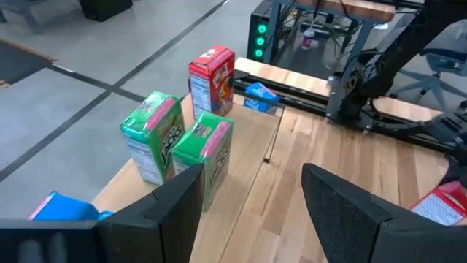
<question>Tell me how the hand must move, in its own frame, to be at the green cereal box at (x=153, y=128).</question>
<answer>left: 10.3 cm / down: 3.2 cm / forward: 15.8 cm</answer>
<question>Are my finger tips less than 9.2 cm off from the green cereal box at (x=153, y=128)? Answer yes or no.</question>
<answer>no</answer>
